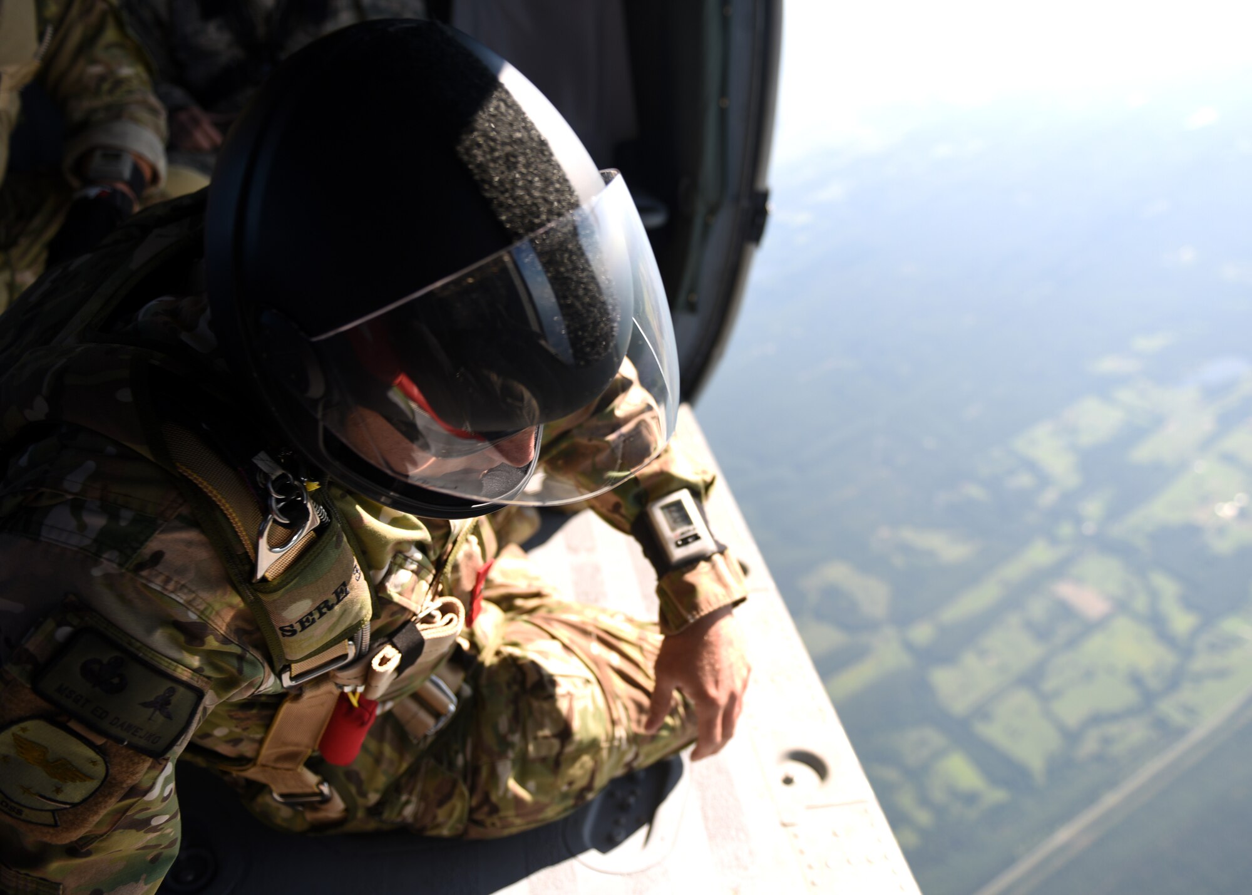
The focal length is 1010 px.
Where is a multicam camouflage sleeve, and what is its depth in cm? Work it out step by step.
Position in the image: (643, 489)
Endpoints: (593, 409), (713, 609)
Apparent size = √((713 - 593)² + (609 - 409)²) = 233 px
Actual size ≈ 19.9 cm
Distance = focal length × actual size / apparent size = 1010 × 19.9 / 233 = 86.3 cm
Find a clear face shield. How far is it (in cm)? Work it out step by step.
Position in the image: (514, 367)
Endpoints: (323, 443), (665, 304)
Apparent size = √((665 - 323)² + (443 - 304)²) = 369 px
Actual size ≈ 21.3 cm
Distance = focal length × actual size / apparent size = 1010 × 21.3 / 369 = 58.3 cm
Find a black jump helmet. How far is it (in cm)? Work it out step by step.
Position in the image: (434, 276)
Endpoints: (273, 73), (600, 490)
Apparent size = √((600 - 273)² + (490 - 73)²) = 530 px
Actual size ≈ 29.8 cm
Distance = focal length × actual size / apparent size = 1010 × 29.8 / 530 = 56.8 cm
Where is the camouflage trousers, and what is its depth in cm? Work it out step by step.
Position in the image: (516, 723)
Endpoints: (287, 828), (658, 641)
Apparent size = √((658 - 287)² + (828 - 641)²) = 415 px
Actual size ≈ 35.9 cm
Distance = focal length × actual size / apparent size = 1010 × 35.9 / 415 = 87.4 cm
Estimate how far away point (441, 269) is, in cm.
54.8
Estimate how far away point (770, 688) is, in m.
1.078
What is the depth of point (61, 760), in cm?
53.5
